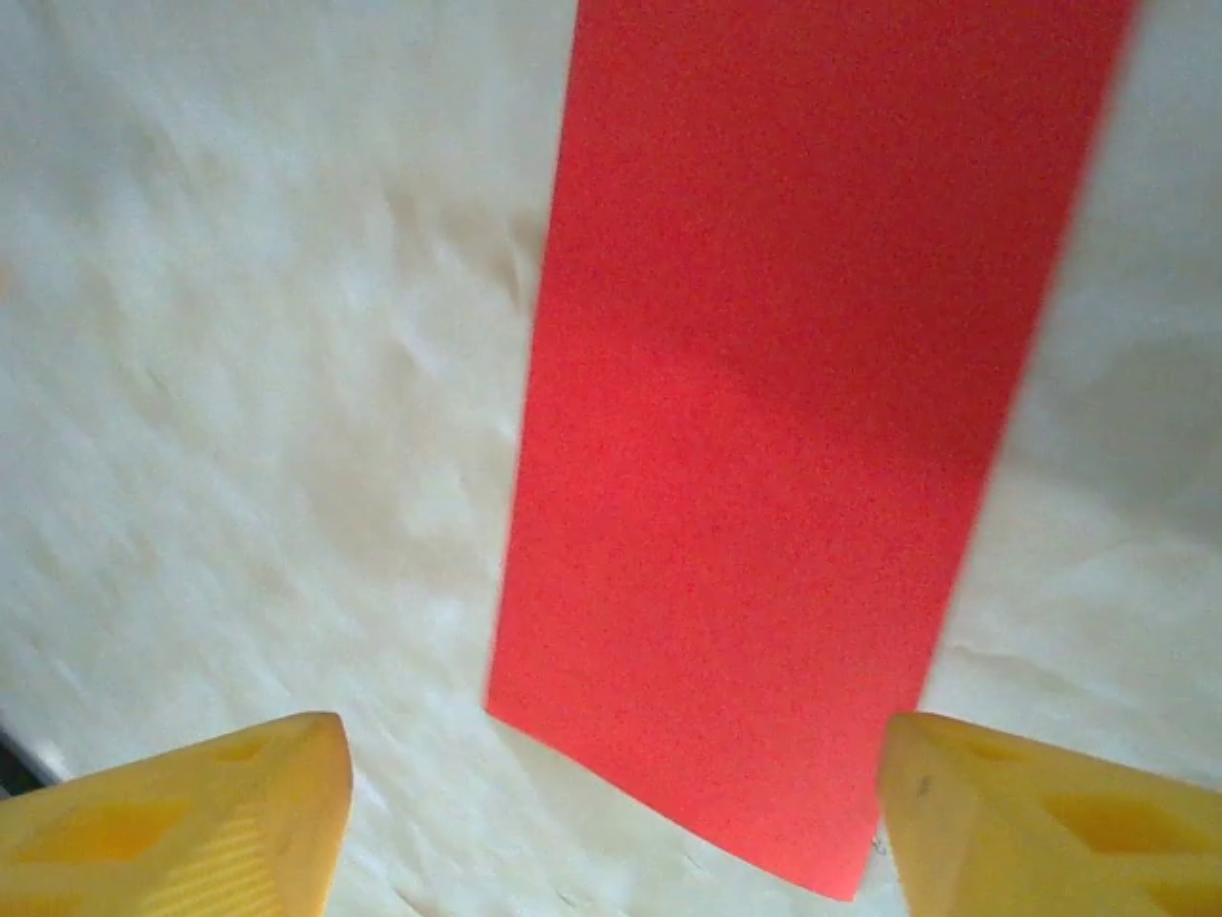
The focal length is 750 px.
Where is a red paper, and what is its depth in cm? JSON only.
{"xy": [816, 191], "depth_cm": 13.7}
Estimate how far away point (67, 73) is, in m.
0.23
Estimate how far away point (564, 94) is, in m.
0.16
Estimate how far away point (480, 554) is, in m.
0.19
